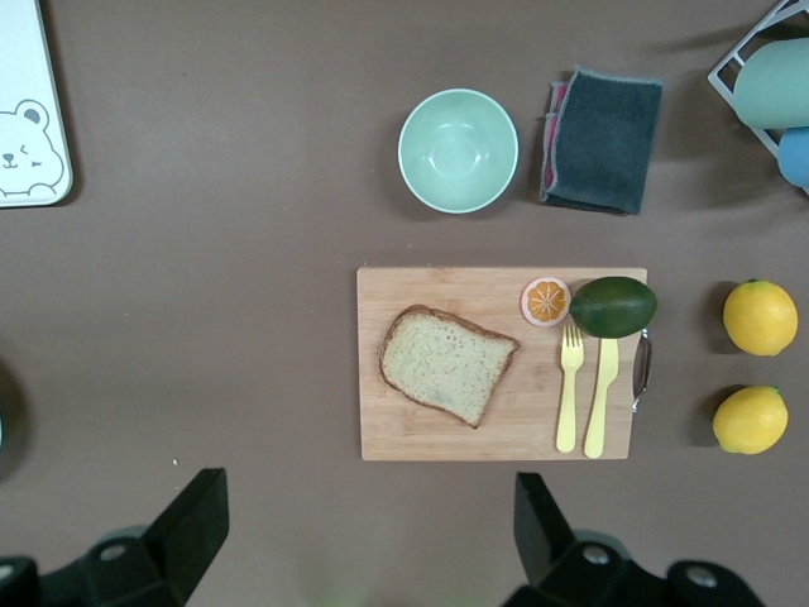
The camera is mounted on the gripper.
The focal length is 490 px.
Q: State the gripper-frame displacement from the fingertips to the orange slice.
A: Right 17.2 centimeters, up 2.5 centimeters, forward 39.3 centimeters
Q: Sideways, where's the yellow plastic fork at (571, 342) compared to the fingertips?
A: Right 20.3 centimeters
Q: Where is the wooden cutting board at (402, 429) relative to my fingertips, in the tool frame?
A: Right 0.9 centimeters, down 14.0 centimeters, forward 41.8 centimeters
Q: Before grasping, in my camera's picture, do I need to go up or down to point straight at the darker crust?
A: Up
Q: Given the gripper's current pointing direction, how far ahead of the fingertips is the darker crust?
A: 39.4 centimeters
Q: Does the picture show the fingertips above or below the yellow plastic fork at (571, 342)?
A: Below
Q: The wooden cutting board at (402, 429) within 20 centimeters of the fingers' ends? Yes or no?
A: No
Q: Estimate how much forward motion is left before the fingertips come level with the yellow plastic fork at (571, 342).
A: 39.4 centimeters
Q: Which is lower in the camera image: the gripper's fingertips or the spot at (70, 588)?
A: The spot at (70, 588)
